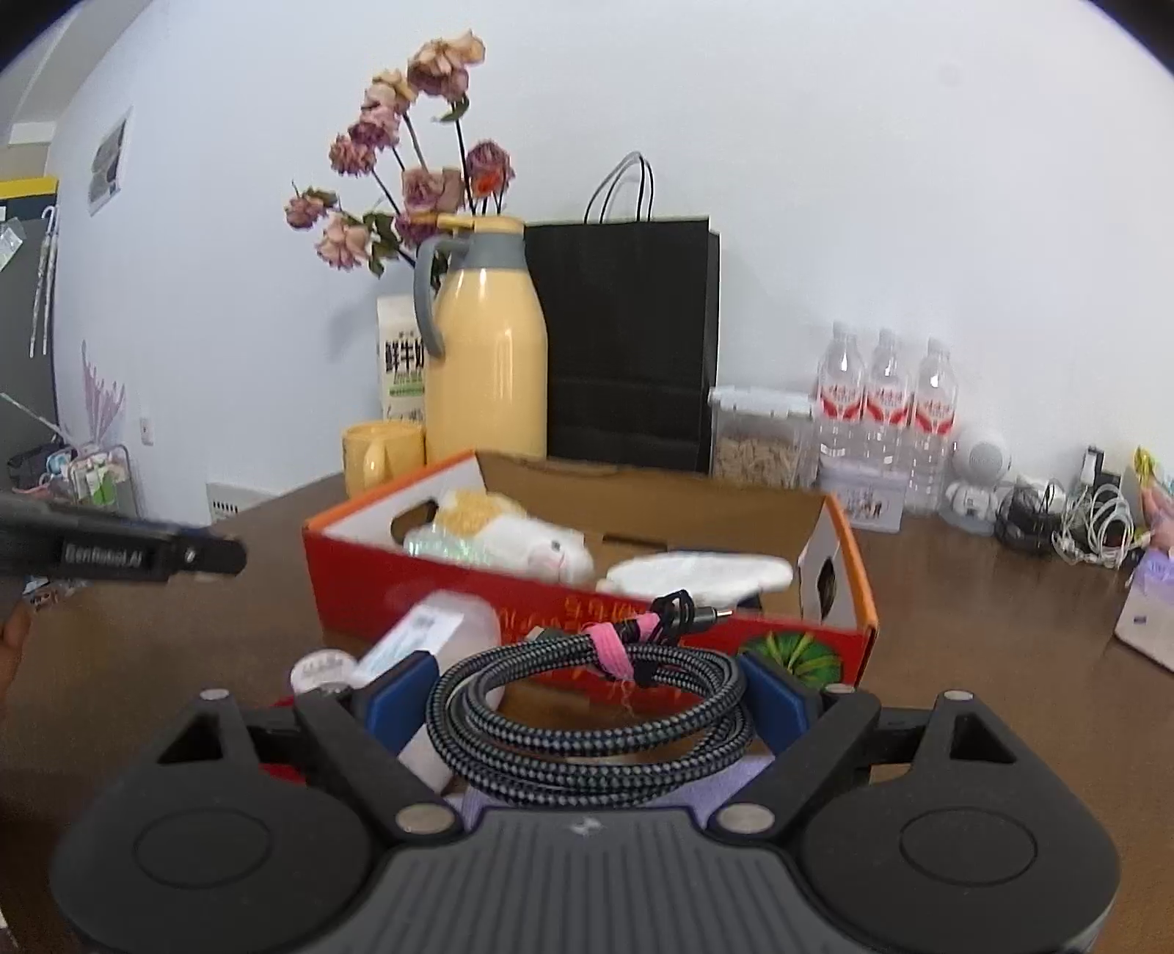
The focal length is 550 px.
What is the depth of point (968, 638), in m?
0.342
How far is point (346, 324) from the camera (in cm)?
89.4
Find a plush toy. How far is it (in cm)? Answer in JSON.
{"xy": [511, 541], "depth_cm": 35.8}
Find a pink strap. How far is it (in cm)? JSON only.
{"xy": [609, 647], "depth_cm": 15.3}
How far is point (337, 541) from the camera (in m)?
0.303
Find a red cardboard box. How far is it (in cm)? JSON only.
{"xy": [629, 511], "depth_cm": 48.7}
